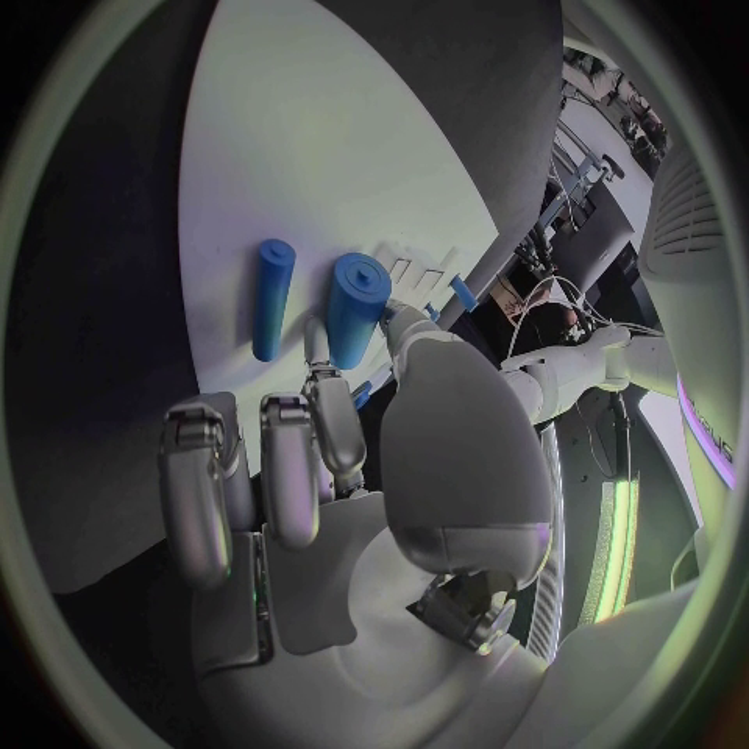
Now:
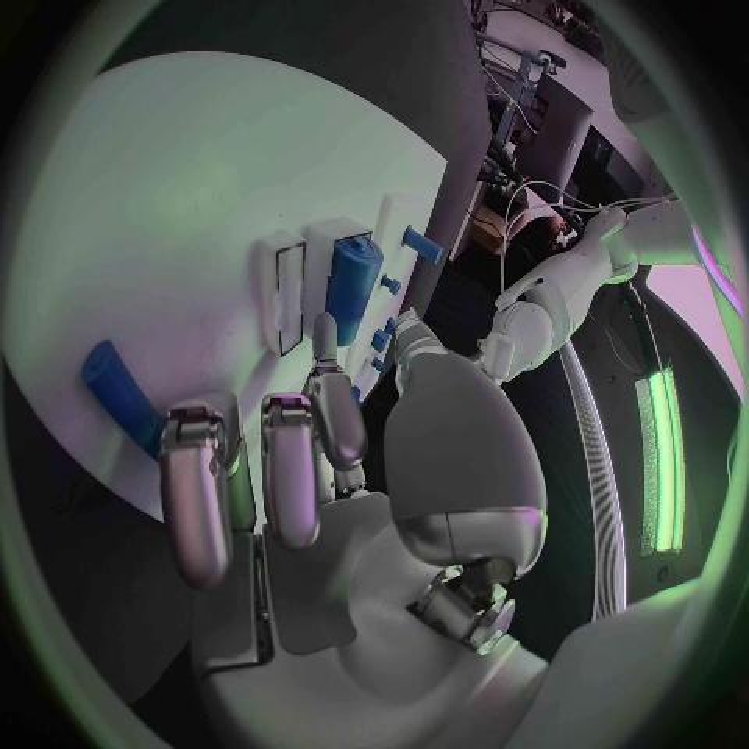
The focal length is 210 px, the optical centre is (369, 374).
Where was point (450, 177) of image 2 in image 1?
[495, 246]
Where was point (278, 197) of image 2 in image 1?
[407, 221]
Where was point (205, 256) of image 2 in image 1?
[359, 233]
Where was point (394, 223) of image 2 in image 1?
[452, 268]
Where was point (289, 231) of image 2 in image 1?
[402, 246]
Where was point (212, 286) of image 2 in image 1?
[351, 254]
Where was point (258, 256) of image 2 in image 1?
[380, 251]
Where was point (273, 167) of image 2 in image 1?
[414, 202]
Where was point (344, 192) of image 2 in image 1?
[435, 235]
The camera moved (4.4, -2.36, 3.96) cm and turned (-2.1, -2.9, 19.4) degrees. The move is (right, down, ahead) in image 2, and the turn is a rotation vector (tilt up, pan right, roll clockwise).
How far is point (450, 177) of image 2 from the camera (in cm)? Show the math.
In image 1: (495, 246)
Lens distortion: too large to triangulate
Depth by eye ≈ 27.3 cm
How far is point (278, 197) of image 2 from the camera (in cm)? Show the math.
In image 1: (407, 221)
Lens distortion: too large to triangulate
Depth by eye ≈ 7.9 cm
